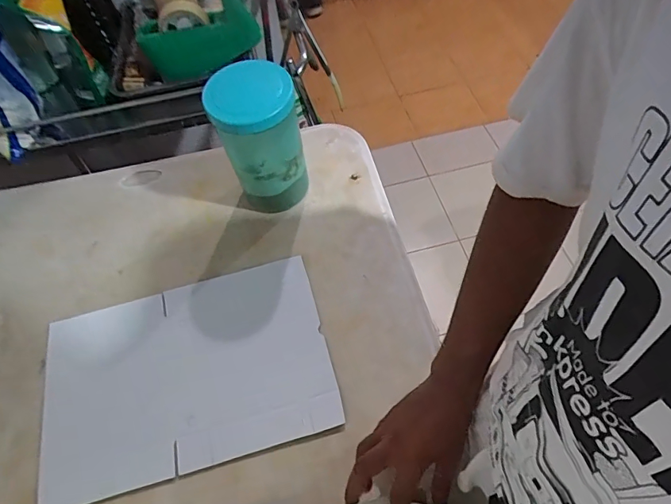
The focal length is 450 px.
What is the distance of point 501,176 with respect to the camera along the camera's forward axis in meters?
0.371

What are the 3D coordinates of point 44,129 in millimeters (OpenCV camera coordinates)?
(-490, -207, 757)

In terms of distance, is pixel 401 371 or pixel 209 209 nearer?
pixel 401 371

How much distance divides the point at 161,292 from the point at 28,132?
0.391 metres

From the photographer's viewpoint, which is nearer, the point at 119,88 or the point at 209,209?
the point at 209,209

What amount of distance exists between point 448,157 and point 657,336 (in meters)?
1.594

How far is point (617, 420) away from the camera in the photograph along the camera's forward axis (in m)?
0.210

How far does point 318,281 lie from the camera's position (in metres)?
0.617

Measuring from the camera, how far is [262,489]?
488 mm

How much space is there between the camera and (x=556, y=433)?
25.4cm

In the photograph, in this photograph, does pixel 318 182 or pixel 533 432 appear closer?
pixel 533 432

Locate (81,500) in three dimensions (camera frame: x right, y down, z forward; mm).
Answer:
(-278, 271, 491)

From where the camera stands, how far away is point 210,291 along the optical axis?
61.0 centimetres

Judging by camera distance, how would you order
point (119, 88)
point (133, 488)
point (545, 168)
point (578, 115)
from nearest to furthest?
point (578, 115), point (545, 168), point (133, 488), point (119, 88)

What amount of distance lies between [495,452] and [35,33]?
83.2 centimetres

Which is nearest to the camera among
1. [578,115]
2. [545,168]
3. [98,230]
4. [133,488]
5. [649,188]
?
[649,188]

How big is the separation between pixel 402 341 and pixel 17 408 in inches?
19.10

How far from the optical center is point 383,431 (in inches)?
17.50

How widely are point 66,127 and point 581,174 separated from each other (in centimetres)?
80.1

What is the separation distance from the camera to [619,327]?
0.667 ft

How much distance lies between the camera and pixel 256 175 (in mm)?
599

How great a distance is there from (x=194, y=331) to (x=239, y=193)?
22.4 cm

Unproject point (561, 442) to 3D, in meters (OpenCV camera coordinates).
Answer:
(0.125, 0.105, 0.249)
